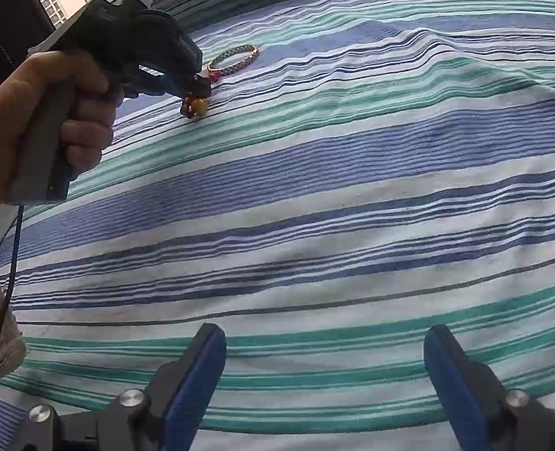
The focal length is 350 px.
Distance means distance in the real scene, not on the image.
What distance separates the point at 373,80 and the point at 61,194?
9.96 inches

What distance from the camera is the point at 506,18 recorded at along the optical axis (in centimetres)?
28.4

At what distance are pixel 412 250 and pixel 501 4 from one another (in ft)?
1.31

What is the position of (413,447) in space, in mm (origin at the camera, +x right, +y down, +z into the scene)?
(52, 90, 110)

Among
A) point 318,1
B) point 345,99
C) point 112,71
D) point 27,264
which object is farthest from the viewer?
point 318,1

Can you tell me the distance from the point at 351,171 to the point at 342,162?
0.01 metres

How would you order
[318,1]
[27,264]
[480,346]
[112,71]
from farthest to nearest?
[318,1] → [27,264] → [112,71] → [480,346]

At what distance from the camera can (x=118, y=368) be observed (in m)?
0.18

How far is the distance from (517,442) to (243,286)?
0.509 feet

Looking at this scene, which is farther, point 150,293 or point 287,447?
point 150,293

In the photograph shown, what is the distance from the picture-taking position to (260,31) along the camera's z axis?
0.43 m

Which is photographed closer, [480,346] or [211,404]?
[480,346]

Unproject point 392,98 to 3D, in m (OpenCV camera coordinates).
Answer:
(0.086, -0.099, 0.245)

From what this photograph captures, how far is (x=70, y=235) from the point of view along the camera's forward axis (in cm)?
29.1

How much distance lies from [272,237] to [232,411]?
0.10 metres

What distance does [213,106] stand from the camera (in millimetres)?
330

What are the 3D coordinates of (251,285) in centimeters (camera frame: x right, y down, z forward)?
(-1.4, 3.3, 18.7)

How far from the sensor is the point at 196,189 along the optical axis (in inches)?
10.05

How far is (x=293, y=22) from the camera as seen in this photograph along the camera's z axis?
41.6cm

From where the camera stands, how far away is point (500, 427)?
57 millimetres

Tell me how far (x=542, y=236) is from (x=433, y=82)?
0.511 ft

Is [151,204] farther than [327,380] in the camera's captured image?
Yes

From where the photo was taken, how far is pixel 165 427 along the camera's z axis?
0.07 m
